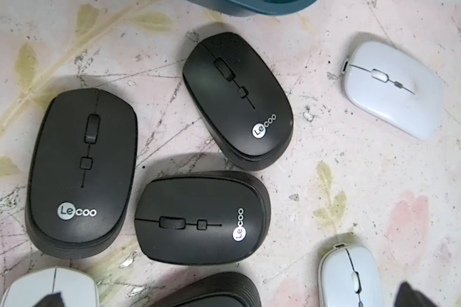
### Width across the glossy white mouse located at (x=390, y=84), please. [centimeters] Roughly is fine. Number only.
6

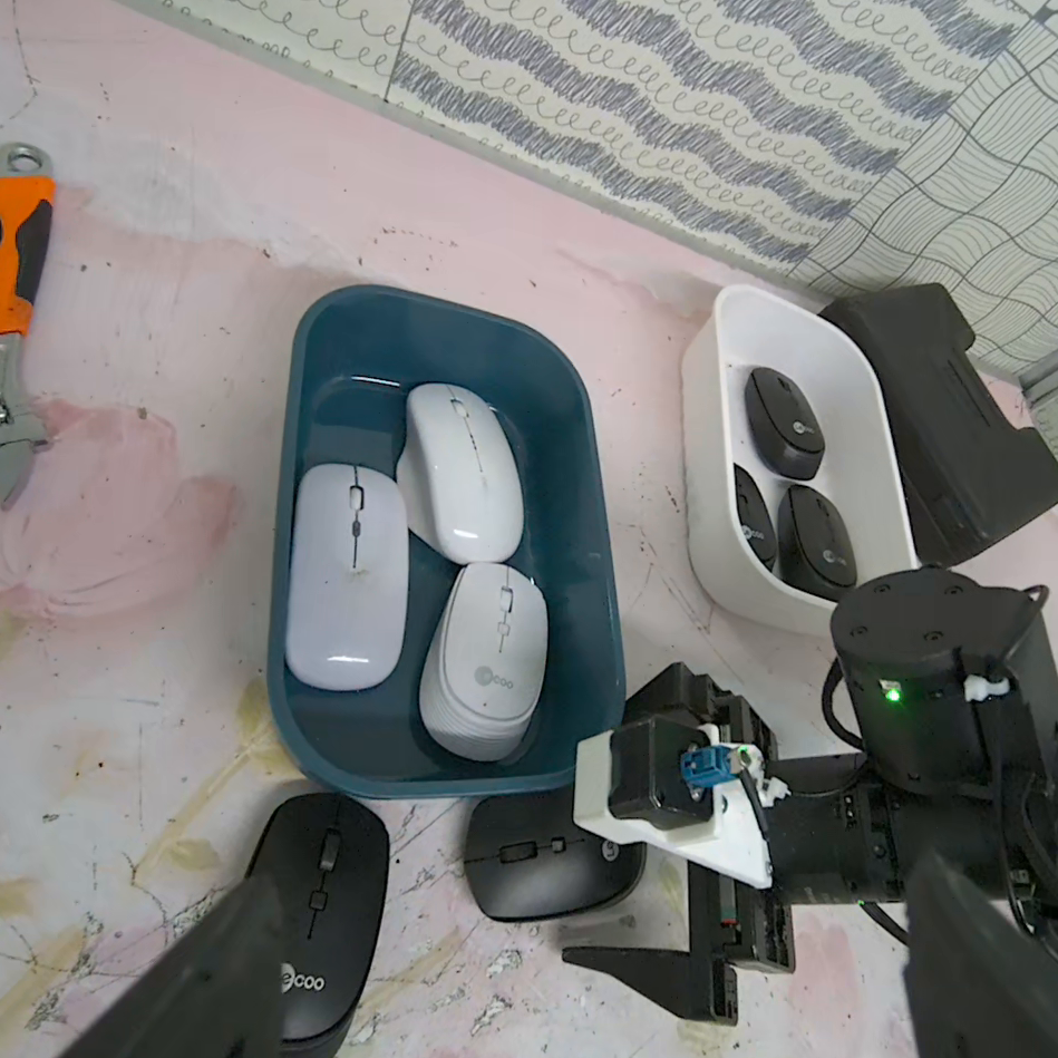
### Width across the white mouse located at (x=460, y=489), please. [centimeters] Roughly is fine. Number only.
7

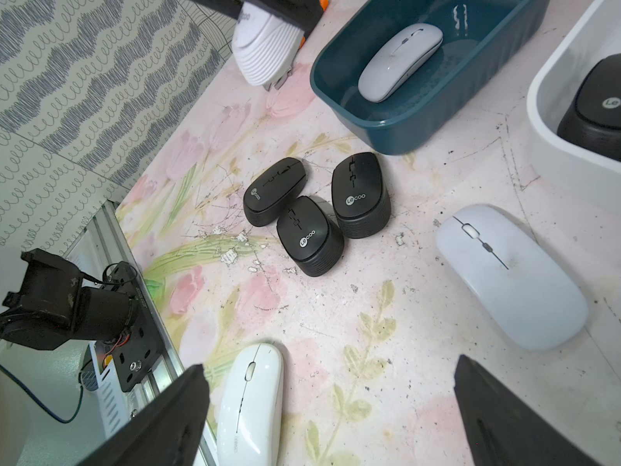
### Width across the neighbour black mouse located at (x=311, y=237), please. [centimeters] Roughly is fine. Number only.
6

